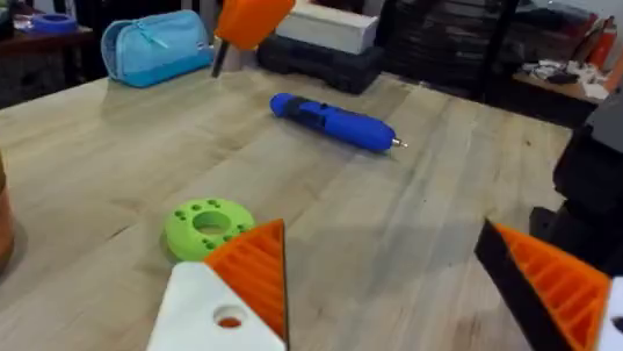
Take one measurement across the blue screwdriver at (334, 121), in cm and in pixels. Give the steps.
True size: about 4.9 cm
Edges: (330, 137), (339, 107)
Size in pixels = sqrt((339 - 330)^2 + (137 - 107)^2) = 31 px
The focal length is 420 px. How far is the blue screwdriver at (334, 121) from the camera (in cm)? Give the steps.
Depth = focal length * true size / size in pixels = 420 * 4.9 / 31 = 66.4 cm
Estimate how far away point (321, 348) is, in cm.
34.0
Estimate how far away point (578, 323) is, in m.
0.11
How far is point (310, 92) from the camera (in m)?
0.82
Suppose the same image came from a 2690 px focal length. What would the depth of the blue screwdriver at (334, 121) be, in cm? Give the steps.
Depth = focal length * true size / size in pixels = 2690 * 4.9 / 31 = 425.2 cm
